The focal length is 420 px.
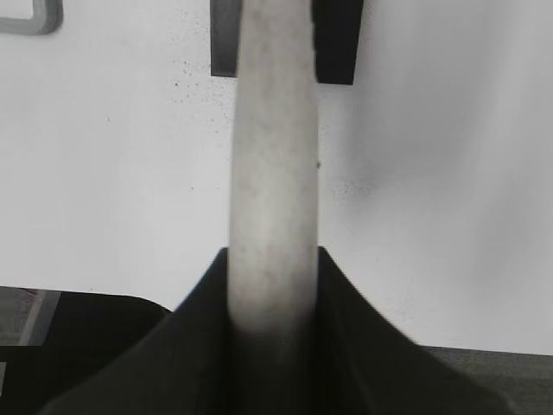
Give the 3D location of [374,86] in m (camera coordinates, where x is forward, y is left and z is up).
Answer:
(0.236, -0.054, 0.059)

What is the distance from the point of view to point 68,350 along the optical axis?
0.496m

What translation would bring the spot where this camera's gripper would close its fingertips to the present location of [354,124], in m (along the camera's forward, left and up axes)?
(0.125, -0.046, 0.065)

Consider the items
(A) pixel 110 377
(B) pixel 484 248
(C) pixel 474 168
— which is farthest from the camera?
(B) pixel 484 248

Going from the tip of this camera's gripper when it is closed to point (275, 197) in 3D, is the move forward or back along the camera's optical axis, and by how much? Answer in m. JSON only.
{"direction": "back", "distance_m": 0.029}

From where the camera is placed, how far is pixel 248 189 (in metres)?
0.094

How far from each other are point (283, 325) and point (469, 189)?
0.211 m

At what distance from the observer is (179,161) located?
260 millimetres

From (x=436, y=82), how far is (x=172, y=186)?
0.167m

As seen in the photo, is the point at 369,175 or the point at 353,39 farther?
the point at 369,175

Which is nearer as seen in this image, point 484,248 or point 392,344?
point 392,344

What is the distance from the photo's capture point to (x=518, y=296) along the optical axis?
0.971ft

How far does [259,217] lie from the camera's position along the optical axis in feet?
0.300

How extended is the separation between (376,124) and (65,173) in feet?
0.632

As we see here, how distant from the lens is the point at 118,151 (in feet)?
0.849

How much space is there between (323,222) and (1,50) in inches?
8.28

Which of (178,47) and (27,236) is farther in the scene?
(27,236)

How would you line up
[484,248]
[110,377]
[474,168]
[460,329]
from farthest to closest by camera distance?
[460,329] → [484,248] → [474,168] → [110,377]

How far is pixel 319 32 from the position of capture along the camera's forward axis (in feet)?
0.721

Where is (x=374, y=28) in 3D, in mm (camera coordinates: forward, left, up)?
(223, -50, 85)

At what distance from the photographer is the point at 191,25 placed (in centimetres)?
22.6

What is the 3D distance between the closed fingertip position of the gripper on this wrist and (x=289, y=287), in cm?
3.2

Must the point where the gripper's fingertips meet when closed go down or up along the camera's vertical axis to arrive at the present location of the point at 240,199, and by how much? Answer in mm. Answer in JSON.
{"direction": "up", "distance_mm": 24}

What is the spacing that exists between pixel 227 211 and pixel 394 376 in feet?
0.736

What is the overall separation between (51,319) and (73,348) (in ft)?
0.198

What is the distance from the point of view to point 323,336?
3.41 inches

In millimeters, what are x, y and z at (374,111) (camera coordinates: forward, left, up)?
(242, -55, 46)
